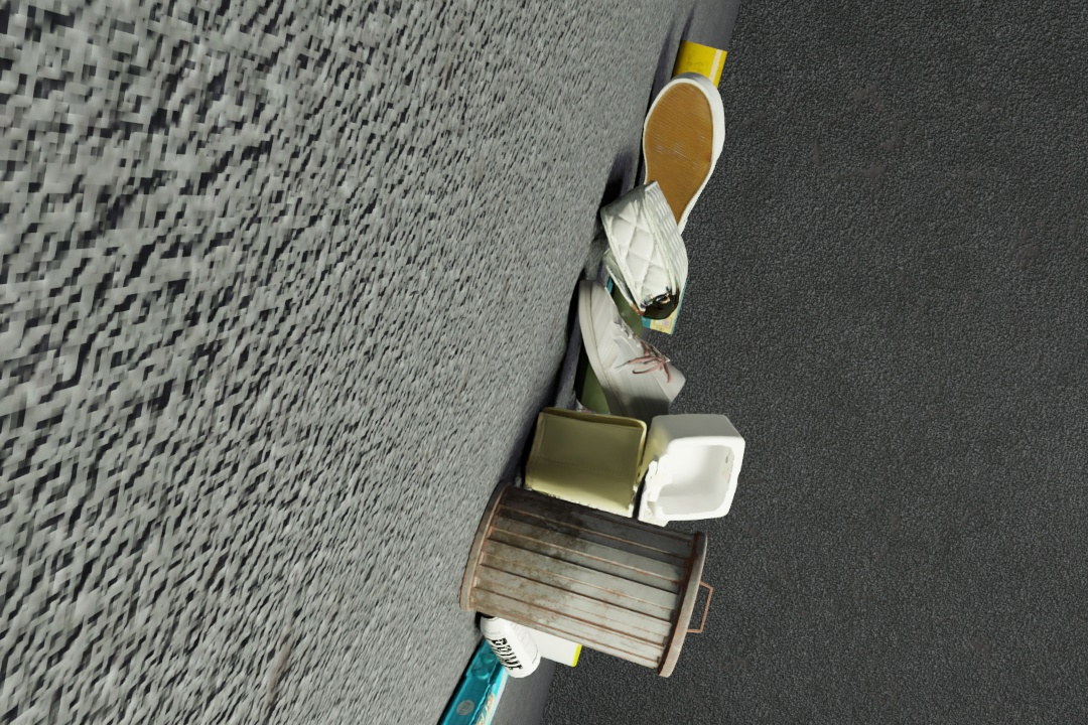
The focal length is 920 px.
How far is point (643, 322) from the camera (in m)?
1.264
